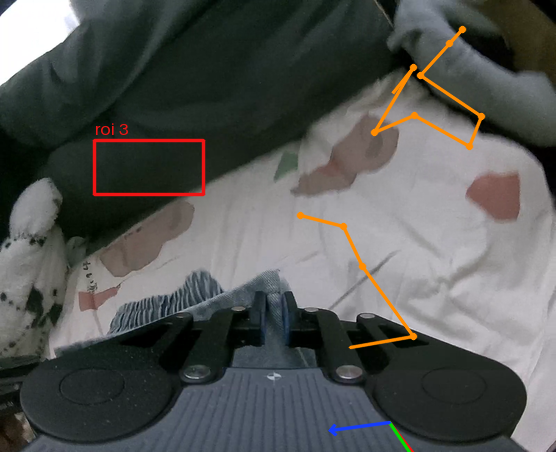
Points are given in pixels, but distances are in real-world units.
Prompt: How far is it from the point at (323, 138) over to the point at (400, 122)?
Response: approx 113mm

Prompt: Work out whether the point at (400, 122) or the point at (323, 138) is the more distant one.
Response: That would be the point at (323, 138).

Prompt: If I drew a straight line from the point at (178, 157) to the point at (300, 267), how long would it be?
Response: 259mm or so.

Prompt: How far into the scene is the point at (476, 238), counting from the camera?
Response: The depth is 218mm.

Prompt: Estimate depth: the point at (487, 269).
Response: Its depth is about 200mm.

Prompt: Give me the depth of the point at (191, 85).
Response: I'd estimate 305mm.

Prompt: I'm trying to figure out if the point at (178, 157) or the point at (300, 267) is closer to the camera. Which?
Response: It looks like the point at (300, 267) is nearer.

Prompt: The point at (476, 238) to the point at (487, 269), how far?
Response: Around 37mm, point to point.

